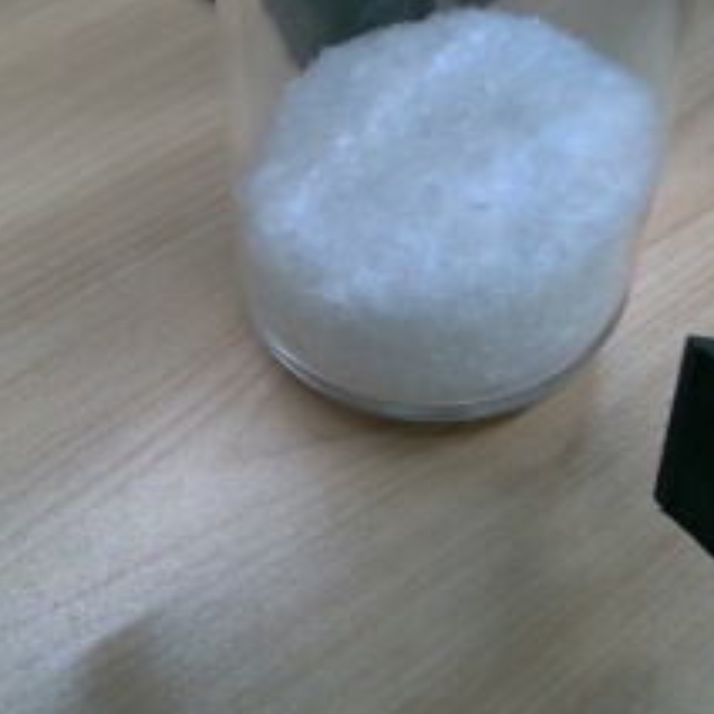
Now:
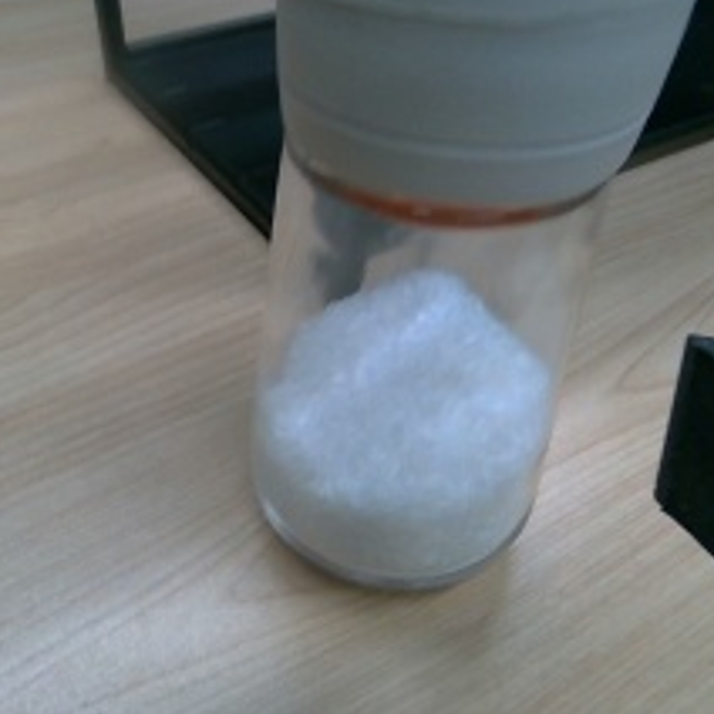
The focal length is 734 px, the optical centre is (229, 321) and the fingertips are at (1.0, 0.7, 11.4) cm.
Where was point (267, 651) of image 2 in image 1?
[284, 518]
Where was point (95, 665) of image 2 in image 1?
[65, 556]
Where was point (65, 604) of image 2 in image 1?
[25, 486]
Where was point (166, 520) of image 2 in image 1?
[146, 371]
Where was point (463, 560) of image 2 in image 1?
[540, 372]
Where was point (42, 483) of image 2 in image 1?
out of view
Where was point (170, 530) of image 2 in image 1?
[151, 383]
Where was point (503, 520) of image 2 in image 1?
[595, 307]
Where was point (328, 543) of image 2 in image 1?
[350, 371]
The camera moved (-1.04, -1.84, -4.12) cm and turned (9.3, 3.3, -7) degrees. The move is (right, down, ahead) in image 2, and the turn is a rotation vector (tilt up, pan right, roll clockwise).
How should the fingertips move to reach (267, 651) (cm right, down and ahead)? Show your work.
Same point in image 1: (284, 518)
Lens distortion: small
Without the rotation = (284, 518) rotated by (-9.3, -3.3, 7) degrees = (210, 655)
Parallax in x = 210 − 267 = -57 px
Pixels from centre = 210 − 229 = -19 px
Depth = (focal length × move right − pixels from centre × move ahead) / parallax = (734 × (-1.04) − (-19) × (-4.12)) / (-57) = (-763.36 − 78.28) / (-57) = -841.64 / (-57) = 14.8 cm
Right of the camera = (x − centre x) × depth / focal length = (267 − 229) × 14.8 / 734 = 0.8 cm
Down from the camera = (y − centre y) × depth / focal length = (651 − 321) × 14.8 / 734 = 6.7 cm
From the fingertips = (right, down, depth) − fingertips = (0.8, 6.7, 14.8) − (1.0, 0.7, 11.4) = (-0.2, 6.0, 3.4) cm
Would closing now pinch that exact spot? no
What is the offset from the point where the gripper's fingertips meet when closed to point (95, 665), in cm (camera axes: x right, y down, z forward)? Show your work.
Same point in image 1: (65, 556)
Lens distortion: small
Without the rotation = (65, 556) rotated by (-9.3, -3.3, 7) degrees = (-30, 674)
Parallax in x = -30 − 95 = -125 px
Pixels from centre = -30 − 229 = -259 px
Depth = (focal length × move right − pixels from centre × move ahead) / parallax = (734 × (-1.04) − (-259) × (-4.12)) / (-125) = (-763.36 − 1067.08) / (-125) = -1830.44 / (-125) = 14.6 cm
Right of the camera = (x − centre x) × depth / focal length = (95 − 229) × 14.6 / 734 = -2.7 cm
Down from the camera = (y − centre y) × depth / focal length = (665 − 321) × 14.6 / 734 = 6.8 cm
From the fingertips = (right, down, depth) − fingertips = (-2.7, 6.8, 14.6) − (1.0, 0.7, 11.4) = (-3.7, 6.1, 3.2) cm
Would closing now pinch that exact spot? no
